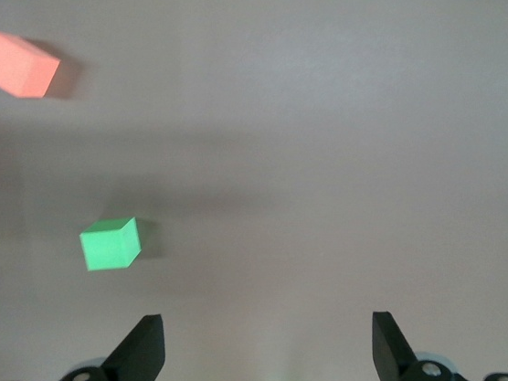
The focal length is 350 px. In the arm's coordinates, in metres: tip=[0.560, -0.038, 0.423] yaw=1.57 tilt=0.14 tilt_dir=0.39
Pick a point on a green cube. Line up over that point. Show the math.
Green cube: at (111, 246)
Spot straight below the gripper: (268, 163)
Gap right in the picture ~ -0.237 m
Gap up in the picture ~ -0.110 m
Picture right, in the arm's axes = (cos(yaw), sin(yaw)) = (cos(1.57), sin(1.57)) = (0.001, 1.000)
Picture up, in the arm's axes = (-sin(yaw), cos(yaw)) = (-1.000, 0.001)
Move = gap right * picture right + gap up * picture up = -0.237 * (0.001, 1.000) + (-0.110) * (-1.000, 0.001) = (0.110, -0.237) m
Target = tip + move = (0.560, -0.038) + (0.110, -0.237) = (0.670, -0.275) m
Length of the move = sqrt(0.110**2 + (-0.237)**2) = 0.261 m
Lined up already (within 0.02 m)? 0.261 >= 0.02, so no
